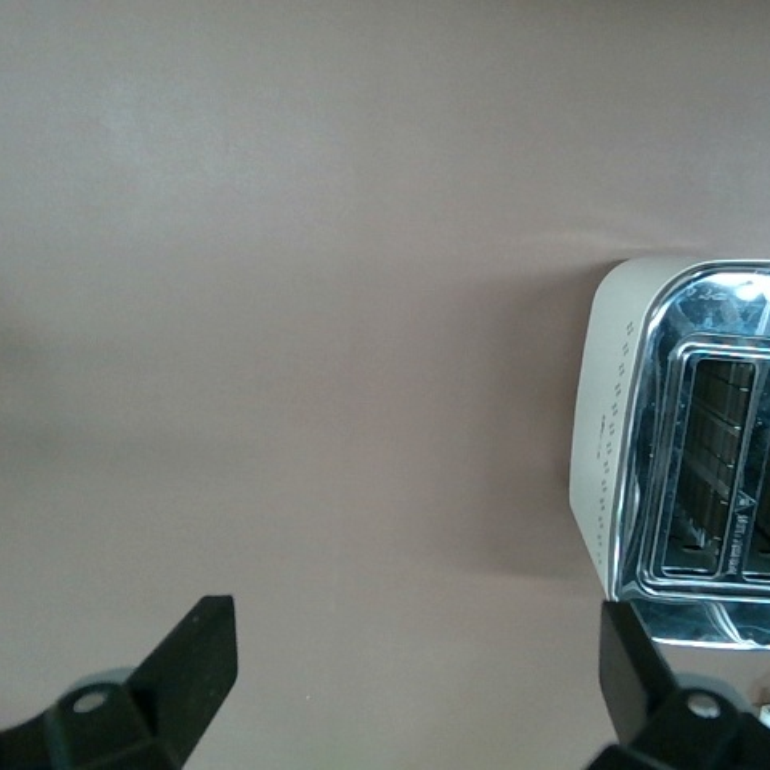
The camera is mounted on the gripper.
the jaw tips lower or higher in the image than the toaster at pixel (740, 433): lower
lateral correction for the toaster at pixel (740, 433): right
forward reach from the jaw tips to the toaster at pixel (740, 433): 21.2 centimeters
